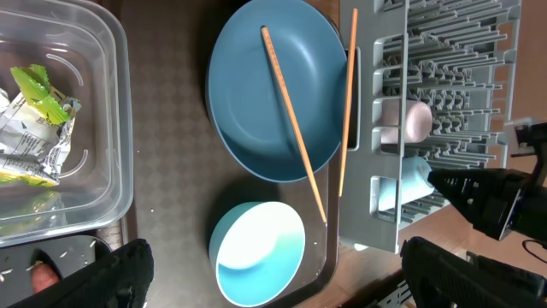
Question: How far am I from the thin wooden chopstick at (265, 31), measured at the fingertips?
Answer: About 0.282 metres.

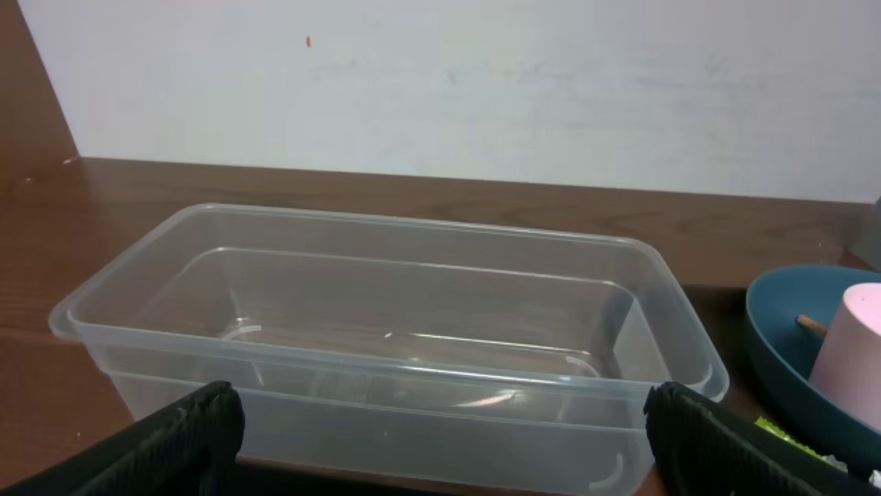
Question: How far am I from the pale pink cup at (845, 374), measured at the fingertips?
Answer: About 0.285 metres.

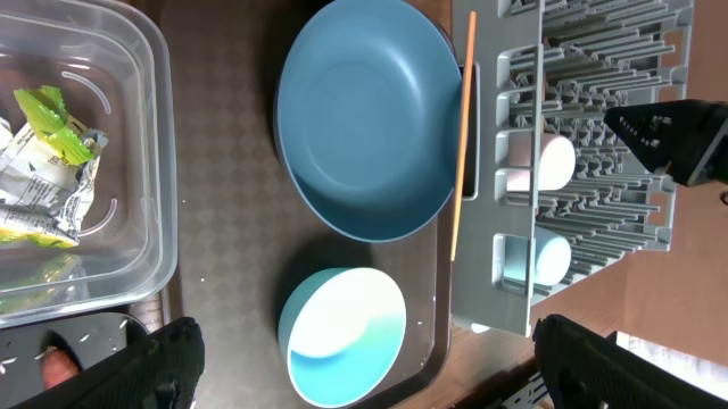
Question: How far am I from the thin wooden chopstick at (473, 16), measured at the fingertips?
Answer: About 0.341 metres.

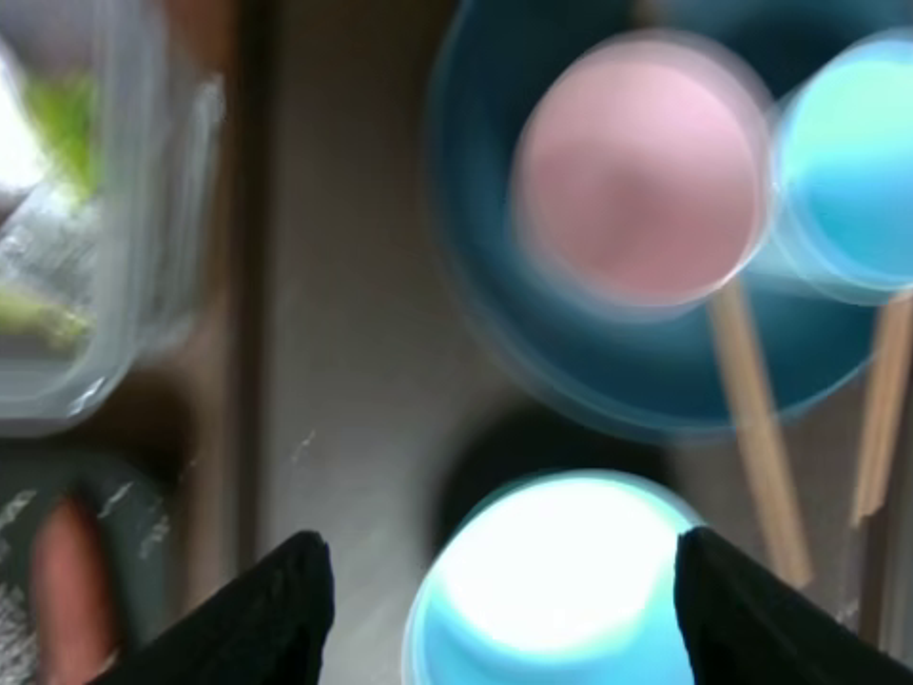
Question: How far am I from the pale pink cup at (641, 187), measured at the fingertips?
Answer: About 0.123 metres.

